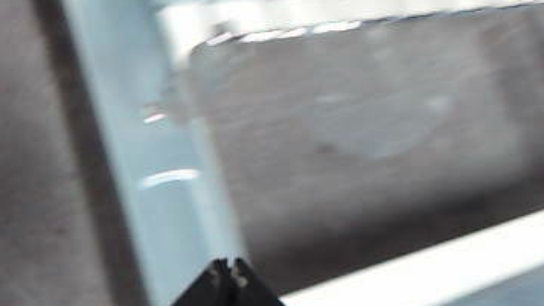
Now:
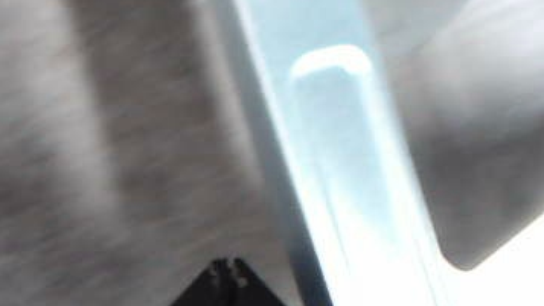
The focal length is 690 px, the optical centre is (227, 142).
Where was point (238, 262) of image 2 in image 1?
on the gripper
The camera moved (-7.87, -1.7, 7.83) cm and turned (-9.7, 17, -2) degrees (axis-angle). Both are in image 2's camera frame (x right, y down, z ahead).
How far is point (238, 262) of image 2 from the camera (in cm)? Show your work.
Match in image 1: it moves with the camera, so can't triangulate
Estimated depth: about 12.7 cm
